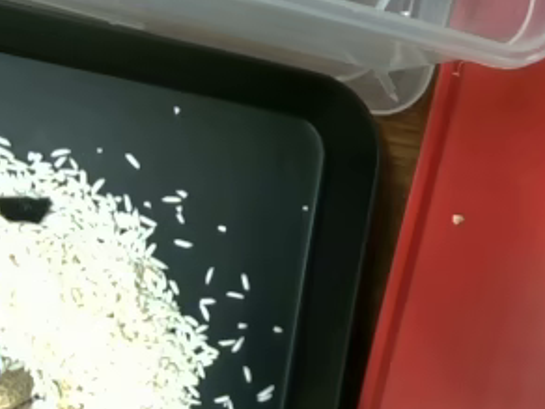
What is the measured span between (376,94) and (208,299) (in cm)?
10.3

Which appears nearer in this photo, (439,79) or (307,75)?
(307,75)

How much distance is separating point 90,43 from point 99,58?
12mm

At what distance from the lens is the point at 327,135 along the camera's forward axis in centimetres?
23.5

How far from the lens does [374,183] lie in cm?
20.3

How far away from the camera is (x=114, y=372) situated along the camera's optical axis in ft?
0.752

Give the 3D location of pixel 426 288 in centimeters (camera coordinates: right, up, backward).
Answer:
(6.5, -3.6, -25.1)

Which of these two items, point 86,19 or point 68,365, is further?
point 68,365

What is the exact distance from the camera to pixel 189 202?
0.770 feet

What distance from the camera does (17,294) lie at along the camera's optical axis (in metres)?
0.224

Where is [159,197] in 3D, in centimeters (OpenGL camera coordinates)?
(-4.0, 0.2, -23.3)

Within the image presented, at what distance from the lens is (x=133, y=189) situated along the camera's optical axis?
9.12 inches

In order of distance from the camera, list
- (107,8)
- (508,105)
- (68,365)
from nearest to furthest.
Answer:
(107,8) → (68,365) → (508,105)

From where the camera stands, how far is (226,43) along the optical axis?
198 millimetres

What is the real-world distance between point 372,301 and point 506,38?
127 millimetres

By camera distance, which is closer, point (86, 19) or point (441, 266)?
point (86, 19)

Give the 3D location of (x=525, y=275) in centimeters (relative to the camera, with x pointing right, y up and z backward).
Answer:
(11.4, -3.2, -25.8)

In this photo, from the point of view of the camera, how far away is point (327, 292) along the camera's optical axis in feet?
0.745

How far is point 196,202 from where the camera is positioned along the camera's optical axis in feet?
0.772

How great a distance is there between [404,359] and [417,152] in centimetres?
8.8

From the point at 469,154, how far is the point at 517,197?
31 mm

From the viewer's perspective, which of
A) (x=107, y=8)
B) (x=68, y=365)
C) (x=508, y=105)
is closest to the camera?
(x=107, y=8)

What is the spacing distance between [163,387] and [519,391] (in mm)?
158
